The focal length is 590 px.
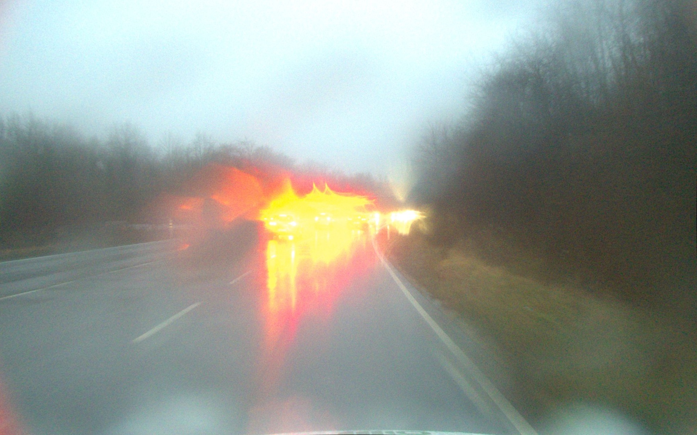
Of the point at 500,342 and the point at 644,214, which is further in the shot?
the point at 644,214

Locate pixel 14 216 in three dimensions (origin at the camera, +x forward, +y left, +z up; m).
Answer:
(32.94, 19.08, -0.14)

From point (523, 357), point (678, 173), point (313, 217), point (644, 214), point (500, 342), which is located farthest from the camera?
point (313, 217)

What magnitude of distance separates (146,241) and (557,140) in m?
21.8

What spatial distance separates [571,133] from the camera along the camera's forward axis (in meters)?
19.9

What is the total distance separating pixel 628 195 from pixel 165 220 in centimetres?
2811

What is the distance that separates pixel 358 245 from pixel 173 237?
16.4 m

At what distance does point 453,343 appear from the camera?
743 cm

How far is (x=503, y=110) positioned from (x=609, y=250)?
13.0m

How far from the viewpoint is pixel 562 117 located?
19.6 metres

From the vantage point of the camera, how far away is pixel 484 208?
104ft

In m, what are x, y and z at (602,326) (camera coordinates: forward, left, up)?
(9.53, -4.03, -1.75)

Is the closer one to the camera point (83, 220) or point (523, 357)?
point (523, 357)

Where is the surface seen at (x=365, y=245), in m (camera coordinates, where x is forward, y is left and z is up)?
(47.12, -0.91, -2.46)

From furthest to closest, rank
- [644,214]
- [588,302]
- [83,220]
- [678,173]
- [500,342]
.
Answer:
[83,220] → [644,214] → [588,302] → [678,173] → [500,342]

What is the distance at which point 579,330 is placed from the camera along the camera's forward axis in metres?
8.86

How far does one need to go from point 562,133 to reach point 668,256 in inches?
360

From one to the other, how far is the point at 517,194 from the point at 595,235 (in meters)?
6.15

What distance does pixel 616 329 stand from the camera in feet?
31.1

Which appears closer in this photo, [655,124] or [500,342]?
[500,342]

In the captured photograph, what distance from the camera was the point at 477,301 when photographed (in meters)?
11.1

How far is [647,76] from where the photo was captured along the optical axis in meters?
12.1

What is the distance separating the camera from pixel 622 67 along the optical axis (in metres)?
14.2
